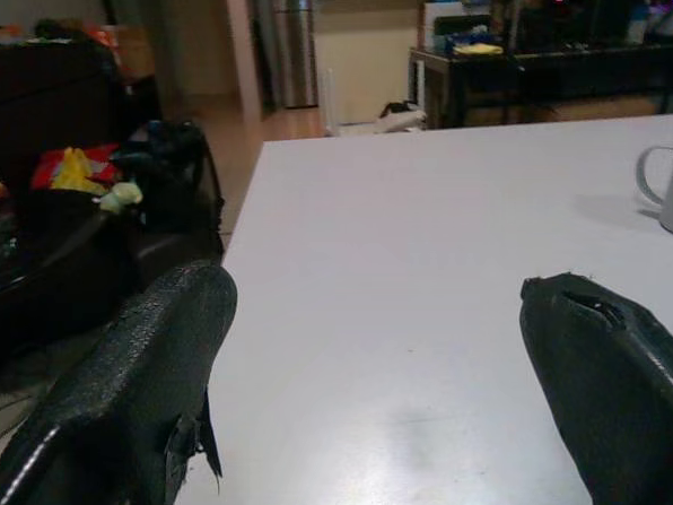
lens-to-spot at pixel column 671, row 455 distance: 6 cm.
farther from lens, the spot at pixel column 419, row 460 or the spot at pixel column 182, row 423: The spot at pixel column 419, row 460.
the spot at pixel column 141, row 214 → the spot at pixel column 671, row 455 length: 125 cm.
foreground pick, the spot at pixel column 372, row 440 vs the spot at pixel column 193, row 321: The spot at pixel column 193, row 321.
camera-to-spot at pixel column 288, row 349 distance: 30 cm.
the spot at pixel column 141, row 214 depth value: 118 cm.
point-to-point distance the spot at pixel column 193, row 321–the spot at pixel column 372, row 440: 18 cm.
